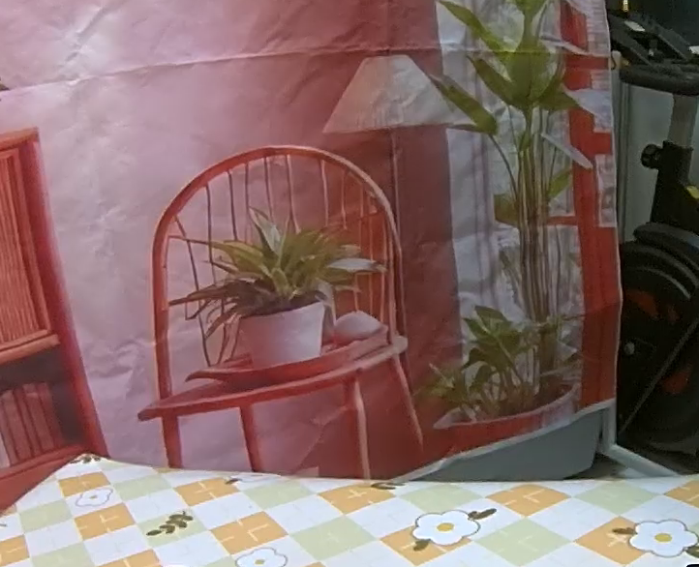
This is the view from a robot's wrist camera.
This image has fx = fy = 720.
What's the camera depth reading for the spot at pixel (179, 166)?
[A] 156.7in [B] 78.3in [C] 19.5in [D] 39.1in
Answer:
D
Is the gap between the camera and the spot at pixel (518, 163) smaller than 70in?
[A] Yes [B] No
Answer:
A
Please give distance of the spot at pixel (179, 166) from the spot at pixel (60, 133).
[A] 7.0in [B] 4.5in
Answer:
A
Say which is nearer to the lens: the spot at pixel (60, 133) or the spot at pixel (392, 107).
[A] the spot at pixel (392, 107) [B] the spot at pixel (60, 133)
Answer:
B
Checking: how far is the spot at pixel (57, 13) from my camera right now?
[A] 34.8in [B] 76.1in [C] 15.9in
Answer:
A
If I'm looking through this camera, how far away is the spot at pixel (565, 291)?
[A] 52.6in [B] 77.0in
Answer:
A
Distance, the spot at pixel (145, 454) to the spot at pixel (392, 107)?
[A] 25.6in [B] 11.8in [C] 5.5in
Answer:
A
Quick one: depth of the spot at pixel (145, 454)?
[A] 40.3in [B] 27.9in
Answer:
A
